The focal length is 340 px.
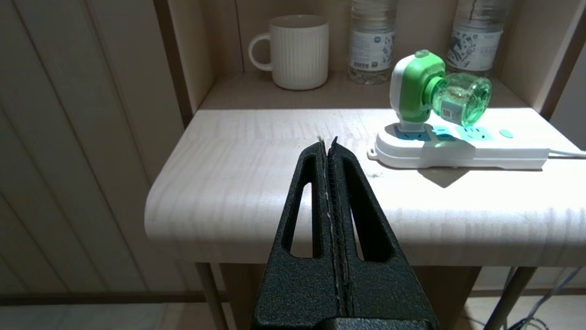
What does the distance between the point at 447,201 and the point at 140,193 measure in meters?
0.64

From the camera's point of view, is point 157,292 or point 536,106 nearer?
point 536,106

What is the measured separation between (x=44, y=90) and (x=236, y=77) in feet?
1.16

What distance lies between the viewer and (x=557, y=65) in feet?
1.31

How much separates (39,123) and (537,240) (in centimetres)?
78.5

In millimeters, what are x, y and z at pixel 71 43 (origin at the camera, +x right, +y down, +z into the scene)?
(-359, -198, 548)

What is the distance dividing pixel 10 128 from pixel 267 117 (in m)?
0.54

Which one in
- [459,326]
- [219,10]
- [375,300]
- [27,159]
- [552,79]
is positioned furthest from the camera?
[459,326]

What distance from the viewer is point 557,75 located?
40.2 cm

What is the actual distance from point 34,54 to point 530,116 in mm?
753

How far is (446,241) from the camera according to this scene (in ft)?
0.99

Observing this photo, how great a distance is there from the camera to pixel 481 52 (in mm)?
482

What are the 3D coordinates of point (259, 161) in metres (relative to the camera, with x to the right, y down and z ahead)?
(-0.036, -0.004, 0.369)

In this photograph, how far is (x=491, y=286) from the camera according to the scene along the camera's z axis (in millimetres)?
960

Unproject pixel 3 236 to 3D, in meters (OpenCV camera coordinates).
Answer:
(-0.696, 0.171, 0.812)

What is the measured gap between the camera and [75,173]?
2.301 feet

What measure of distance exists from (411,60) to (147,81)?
0.45 meters

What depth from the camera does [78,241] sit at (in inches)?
32.52

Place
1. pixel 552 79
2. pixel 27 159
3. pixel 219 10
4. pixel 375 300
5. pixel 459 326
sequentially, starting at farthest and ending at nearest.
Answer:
pixel 459 326 > pixel 27 159 > pixel 219 10 > pixel 552 79 > pixel 375 300

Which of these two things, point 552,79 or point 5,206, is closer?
point 552,79

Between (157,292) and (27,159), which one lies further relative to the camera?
(157,292)

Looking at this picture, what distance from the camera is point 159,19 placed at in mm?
376

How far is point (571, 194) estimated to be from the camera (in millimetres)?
311
